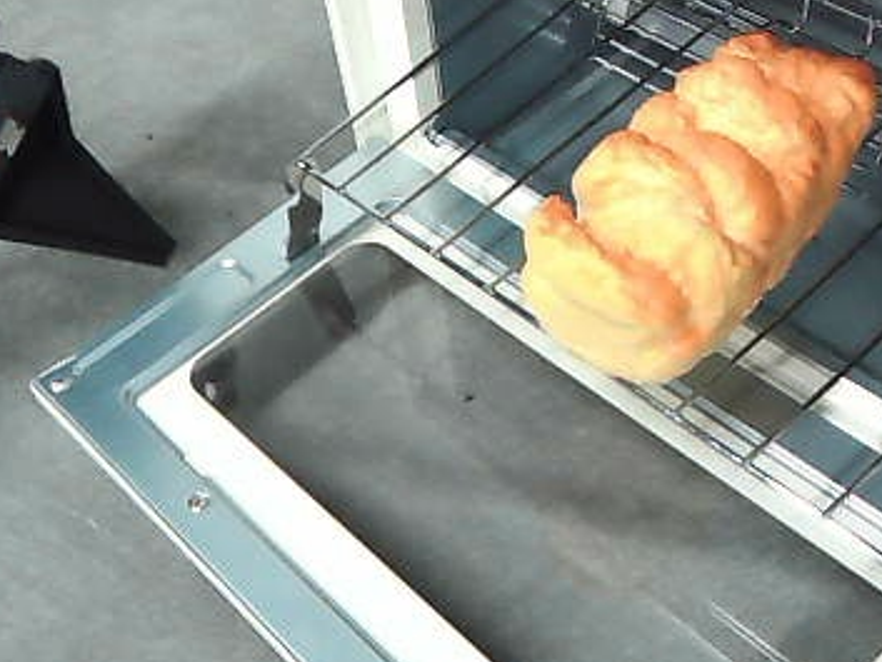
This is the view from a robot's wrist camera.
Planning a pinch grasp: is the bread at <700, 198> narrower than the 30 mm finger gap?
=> no
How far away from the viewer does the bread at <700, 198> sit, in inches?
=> Around 11.0 in.
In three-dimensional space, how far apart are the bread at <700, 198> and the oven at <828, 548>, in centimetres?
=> Looks like 10.9 cm.
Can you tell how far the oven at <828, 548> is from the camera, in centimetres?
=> I'd say 32.1 cm.
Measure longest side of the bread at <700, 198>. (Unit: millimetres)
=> Maybe 103 mm.
